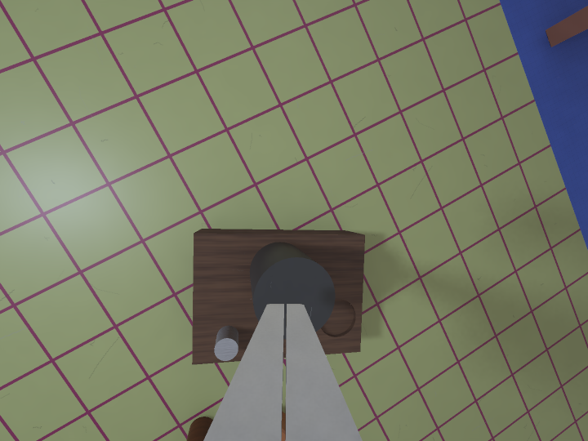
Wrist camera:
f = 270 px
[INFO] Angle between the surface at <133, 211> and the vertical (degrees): 90
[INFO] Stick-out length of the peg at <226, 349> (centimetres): 1.8
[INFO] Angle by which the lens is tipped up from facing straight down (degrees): 11
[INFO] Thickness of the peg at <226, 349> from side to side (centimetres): 1.4
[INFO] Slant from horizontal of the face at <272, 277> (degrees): 0
